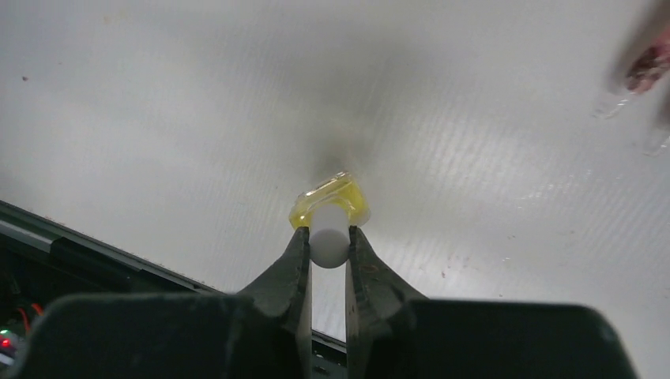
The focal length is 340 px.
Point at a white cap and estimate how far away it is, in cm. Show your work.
Pixel: (329, 225)
Edges: (310, 236), (348, 236)
Apparent span = 348 - 310 = 38 px
Physical span ≈ 1.4 cm
Distance = focal length · physical span / apparent span = 340 · 1.4 / 38 = 12.5 cm
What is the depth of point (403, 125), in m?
0.184
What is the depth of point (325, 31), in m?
0.179
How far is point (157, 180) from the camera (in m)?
0.213
